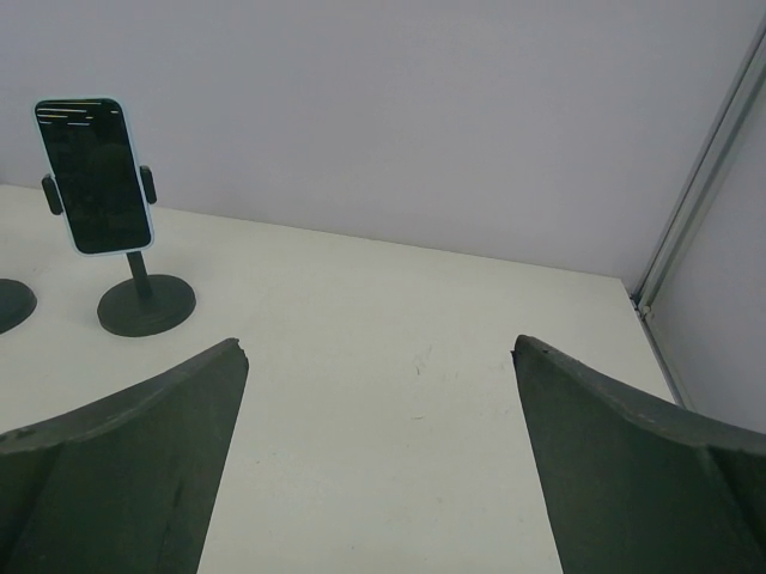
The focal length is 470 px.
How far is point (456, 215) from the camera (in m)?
0.730
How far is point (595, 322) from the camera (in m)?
0.632
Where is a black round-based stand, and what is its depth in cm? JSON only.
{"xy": [17, 298], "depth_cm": 56.4}
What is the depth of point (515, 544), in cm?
37.6
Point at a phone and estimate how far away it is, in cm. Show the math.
Location: (86, 138)
Edges: (76, 99), (115, 252)
Size in pixels = sqrt((115 - 76)^2 + (252 - 99)^2) = 158 px
Physical size ≈ 14.4 cm
Distance from the camera = focal length * physical size / size in pixels = 470 * 14.4 / 158 = 42.8 cm
